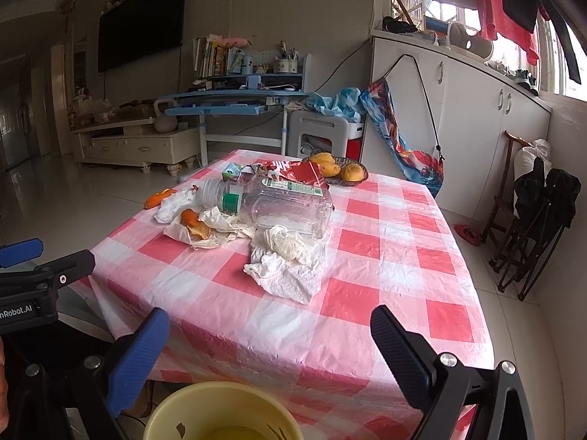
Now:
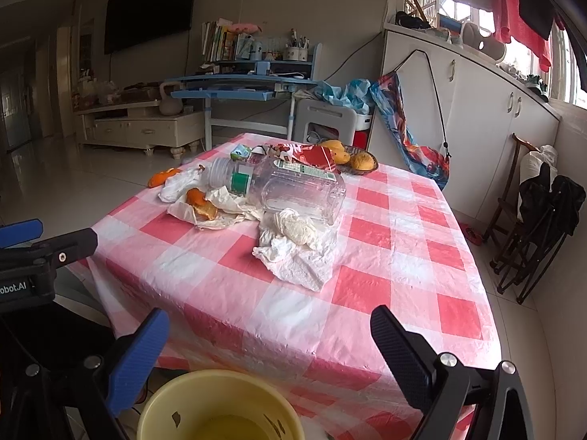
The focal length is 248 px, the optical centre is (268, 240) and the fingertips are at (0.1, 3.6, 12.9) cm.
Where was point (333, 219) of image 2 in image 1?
[322, 233]
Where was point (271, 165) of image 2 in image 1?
[260, 184]
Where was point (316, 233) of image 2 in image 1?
[304, 248]
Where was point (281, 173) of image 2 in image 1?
[269, 192]
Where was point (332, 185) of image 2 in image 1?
[319, 200]
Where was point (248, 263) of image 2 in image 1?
[240, 279]
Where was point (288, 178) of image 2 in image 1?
[276, 196]
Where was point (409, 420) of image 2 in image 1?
[406, 423]
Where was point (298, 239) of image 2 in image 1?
[287, 254]
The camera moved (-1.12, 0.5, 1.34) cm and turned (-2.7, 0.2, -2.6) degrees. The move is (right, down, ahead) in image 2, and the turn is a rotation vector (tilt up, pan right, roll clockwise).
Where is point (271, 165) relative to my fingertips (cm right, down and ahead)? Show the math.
In image 1: (260, 184)
Lens distortion: small
Without the rotation = (260, 184) rotated by (2.7, -0.2, 2.6) degrees = (262, 171)
Shift in x = 262 - 271 = -9 px, too small to triangulate
Estimated depth: about 27.8 cm
Right of the camera: about 0.3 cm
Down from the camera: about -8.7 cm
From the fingertips = (right, down, depth) - fingertips = (0.3, -8.7, 27.8) - (0.1, 3.6, 12.9) = (0.2, -12.3, 14.9) cm
Would the fingertips close on that exact spot? no
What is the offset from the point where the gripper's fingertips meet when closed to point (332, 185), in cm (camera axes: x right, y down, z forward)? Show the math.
In image 1: (319, 200)
Lens distortion: too large to triangulate
Estimated depth: about 26.9 cm
Right of the camera: about 7.2 cm
Down from the camera: about -6.3 cm
From the fingertips = (right, down, depth) - fingertips = (7.2, -6.3, 26.9) - (0.1, 3.6, 12.9) = (7.1, -9.9, 14.0) cm
Would the fingertips close on that exact spot? no
